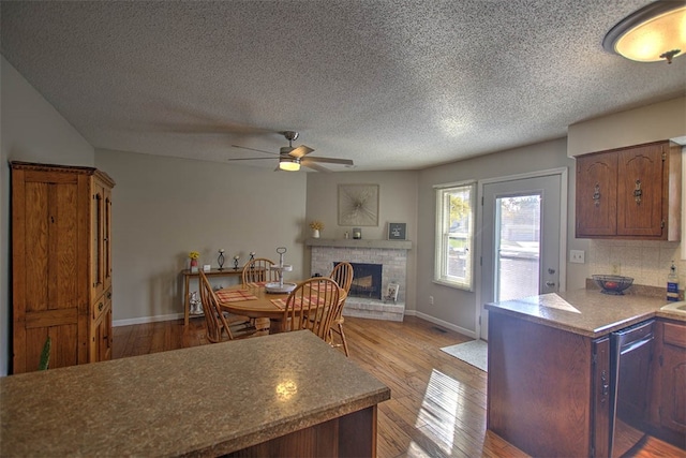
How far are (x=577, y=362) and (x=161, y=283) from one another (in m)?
4.67

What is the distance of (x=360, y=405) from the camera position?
0.90 metres

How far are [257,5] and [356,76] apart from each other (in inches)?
30.3

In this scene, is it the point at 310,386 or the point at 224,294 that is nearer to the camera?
the point at 310,386

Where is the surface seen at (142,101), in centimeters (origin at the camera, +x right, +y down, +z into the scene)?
(-157, -99, 251)

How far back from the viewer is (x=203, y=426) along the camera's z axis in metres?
0.75

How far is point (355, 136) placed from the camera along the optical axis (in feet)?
11.0

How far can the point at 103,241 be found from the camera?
2.57m

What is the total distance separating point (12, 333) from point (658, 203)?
4318 mm

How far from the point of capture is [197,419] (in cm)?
77

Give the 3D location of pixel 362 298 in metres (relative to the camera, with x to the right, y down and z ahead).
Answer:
(0.31, 1.10, 5.09)

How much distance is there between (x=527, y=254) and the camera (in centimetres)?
344

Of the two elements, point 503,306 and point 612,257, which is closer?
point 503,306

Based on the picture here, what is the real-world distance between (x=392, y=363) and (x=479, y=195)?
226cm

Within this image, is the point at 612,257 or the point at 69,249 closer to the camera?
the point at 69,249

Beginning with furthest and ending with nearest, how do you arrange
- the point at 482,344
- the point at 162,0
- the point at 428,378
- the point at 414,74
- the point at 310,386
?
the point at 482,344
the point at 428,378
the point at 414,74
the point at 162,0
the point at 310,386

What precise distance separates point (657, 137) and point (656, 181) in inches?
12.5

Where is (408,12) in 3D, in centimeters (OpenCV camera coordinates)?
(29, -95, 142)

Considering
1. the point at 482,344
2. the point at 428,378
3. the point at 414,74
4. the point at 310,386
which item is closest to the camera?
the point at 310,386

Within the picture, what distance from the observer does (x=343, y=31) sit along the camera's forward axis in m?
1.58

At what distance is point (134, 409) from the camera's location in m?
0.81

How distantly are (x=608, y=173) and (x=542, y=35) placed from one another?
5.34 feet

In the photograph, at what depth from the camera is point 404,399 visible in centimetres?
255
